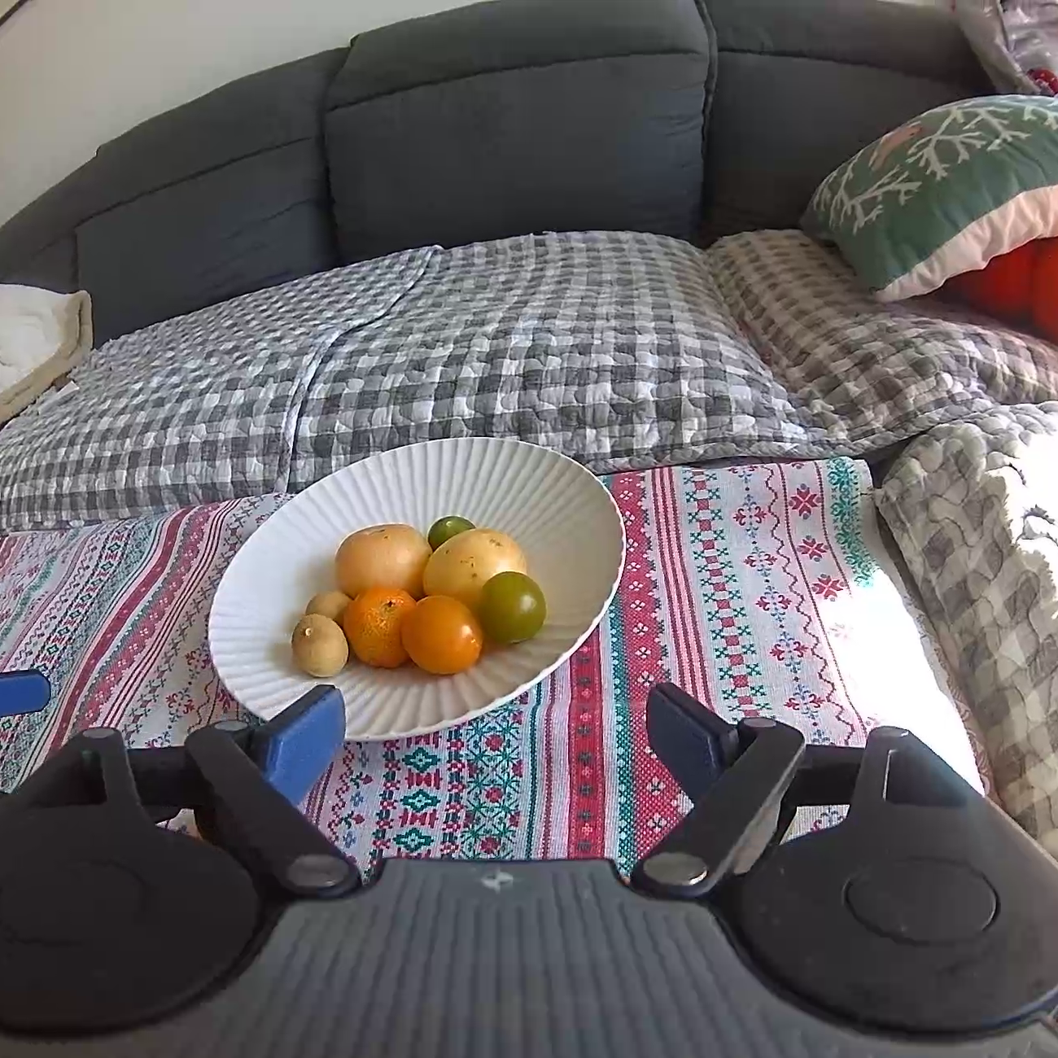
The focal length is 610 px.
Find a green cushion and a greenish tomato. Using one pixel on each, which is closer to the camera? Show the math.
Green cushion: at (936, 163), depth ~ 28.5 cm
Greenish tomato: at (510, 608), depth ~ 24.7 cm
Compare the depths: 24.7 < 28.5
Closer to the camera: greenish tomato
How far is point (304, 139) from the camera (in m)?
0.786
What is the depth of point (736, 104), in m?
0.596
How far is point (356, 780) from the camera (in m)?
0.246
